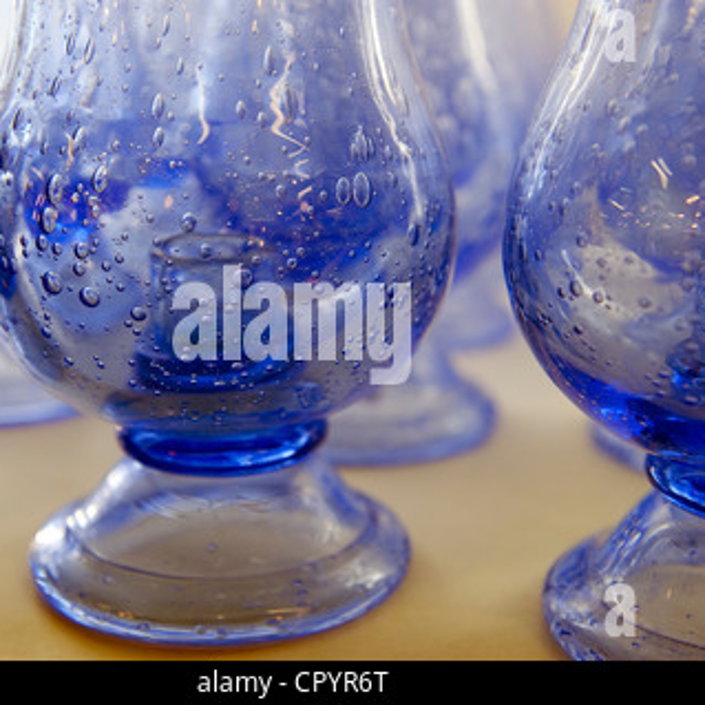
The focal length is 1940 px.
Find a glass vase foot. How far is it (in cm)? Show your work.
Position in the image: (217, 555)
Endpoints: (32, 564), (407, 551)
Span in the image = sqrt((407 - 32)**2 + (564 - 551)**2) = 375 px
True span ~ 7.0 cm
Depth = focal length * true span / span in the image = 1940 * 7.0 / 375 = 36.2 cm
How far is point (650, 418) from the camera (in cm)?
32.6
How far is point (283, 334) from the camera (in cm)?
33.6
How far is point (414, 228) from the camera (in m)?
0.34
